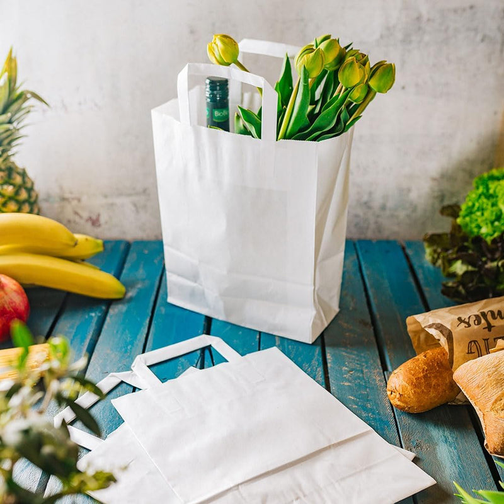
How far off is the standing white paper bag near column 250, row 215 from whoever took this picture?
1.2 metres.
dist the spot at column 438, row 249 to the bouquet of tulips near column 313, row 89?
0.4 metres.
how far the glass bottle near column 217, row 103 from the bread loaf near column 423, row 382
0.4 metres.
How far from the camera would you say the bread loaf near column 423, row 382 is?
1.1 metres.
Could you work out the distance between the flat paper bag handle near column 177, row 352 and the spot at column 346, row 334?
0.2 metres.
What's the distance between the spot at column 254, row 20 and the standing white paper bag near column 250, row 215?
0.4 metres.
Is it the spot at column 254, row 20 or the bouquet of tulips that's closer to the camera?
The bouquet of tulips.
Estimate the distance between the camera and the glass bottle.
1.2 metres.
